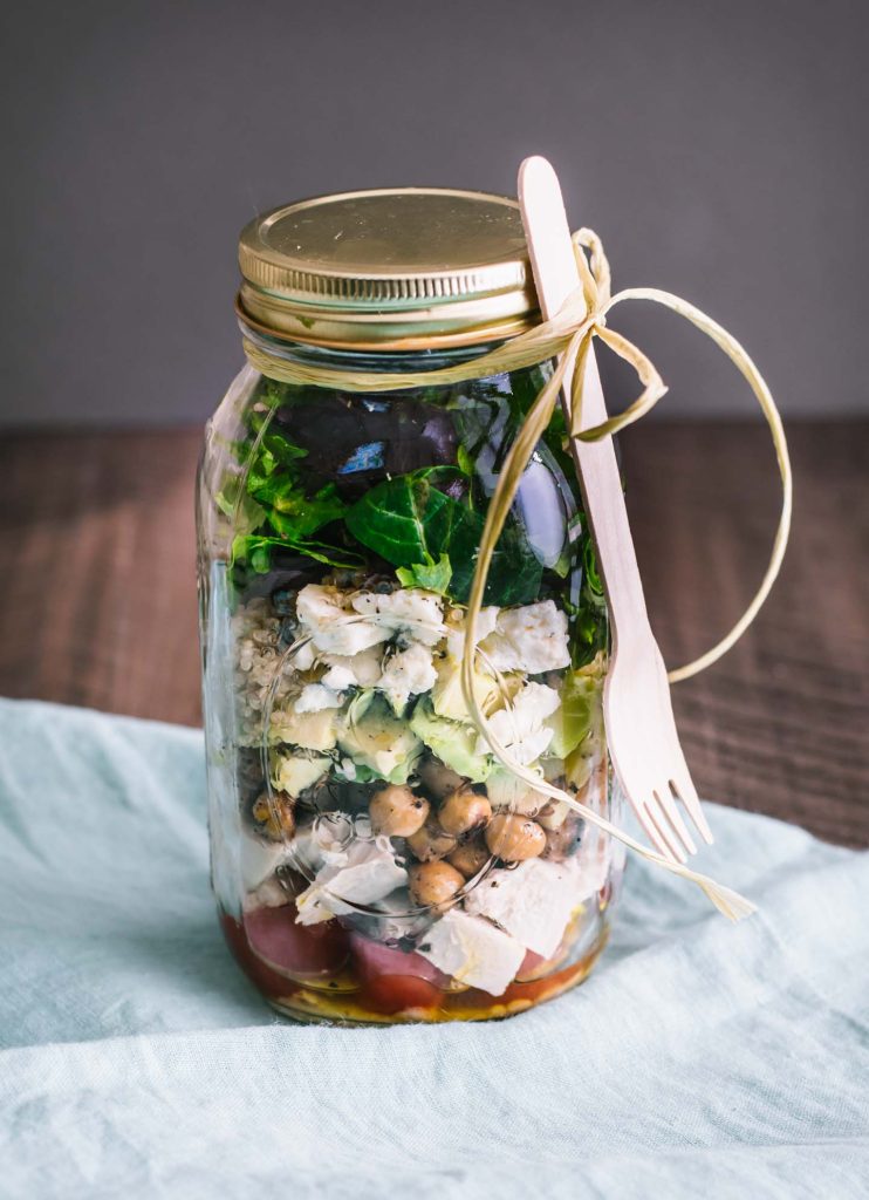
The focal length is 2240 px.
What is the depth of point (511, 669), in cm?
51.3
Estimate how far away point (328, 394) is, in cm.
50.8
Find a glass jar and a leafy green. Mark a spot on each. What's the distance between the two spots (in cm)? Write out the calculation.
Glass jar: at (377, 634), depth ≈ 50.4 cm
Leafy green: at (443, 534), depth ≈ 50.2 cm
Offset across the image ≈ 2.7 cm
Depth offset = 50.4 - 50.2 = 0.2 cm
Distance = √(offset across the image² + depth offset²) = √(2.7² + 0.2²) = 2.7 cm
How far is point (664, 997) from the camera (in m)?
0.563
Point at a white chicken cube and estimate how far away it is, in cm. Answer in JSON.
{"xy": [531, 901], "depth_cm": 53.2}
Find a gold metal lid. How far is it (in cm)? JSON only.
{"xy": [389, 268], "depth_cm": 48.4}
